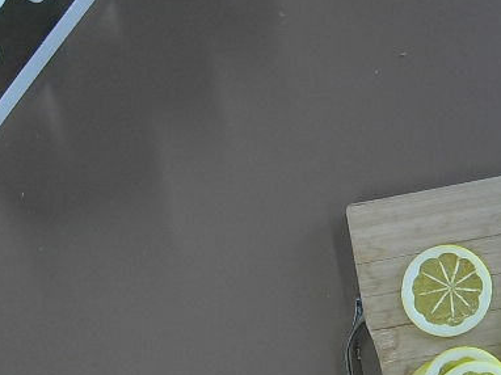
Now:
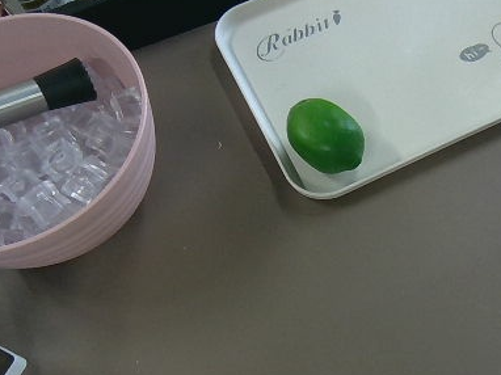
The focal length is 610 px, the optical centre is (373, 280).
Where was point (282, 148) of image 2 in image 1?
out of view
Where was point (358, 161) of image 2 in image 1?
out of view
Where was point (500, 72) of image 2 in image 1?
out of view
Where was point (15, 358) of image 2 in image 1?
out of view
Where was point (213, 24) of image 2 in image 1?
out of view
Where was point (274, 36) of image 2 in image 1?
out of view
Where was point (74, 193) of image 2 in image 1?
out of view
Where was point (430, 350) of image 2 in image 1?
out of view
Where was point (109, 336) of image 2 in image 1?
out of view
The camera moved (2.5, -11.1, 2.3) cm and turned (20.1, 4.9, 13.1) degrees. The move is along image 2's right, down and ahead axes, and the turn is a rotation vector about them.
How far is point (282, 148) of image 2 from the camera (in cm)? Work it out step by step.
In image 1: out of view, so can't triangulate
Estimated depth ~ 51.4 cm
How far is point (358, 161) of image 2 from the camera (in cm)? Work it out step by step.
In image 1: out of view, so can't triangulate
Estimated depth ~ 48.7 cm
